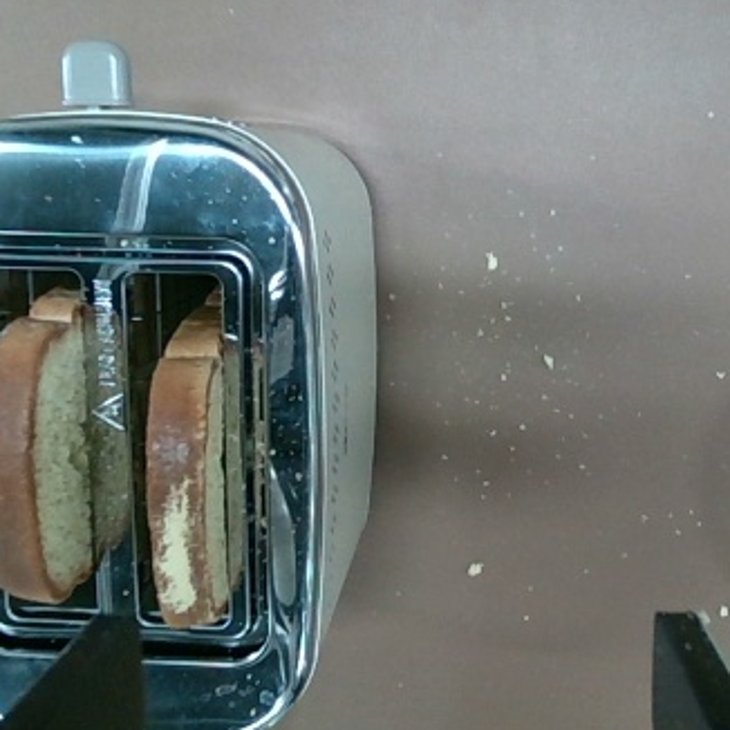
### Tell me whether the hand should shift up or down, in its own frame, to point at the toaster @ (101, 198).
Up.

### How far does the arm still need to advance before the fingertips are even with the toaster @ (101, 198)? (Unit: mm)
About 148 millimetres.

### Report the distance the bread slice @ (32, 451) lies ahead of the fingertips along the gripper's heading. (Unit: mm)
About 114 millimetres.

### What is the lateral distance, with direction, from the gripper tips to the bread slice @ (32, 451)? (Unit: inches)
5.0 inches to the left.

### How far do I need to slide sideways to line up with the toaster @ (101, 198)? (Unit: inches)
4.5 inches to the left.

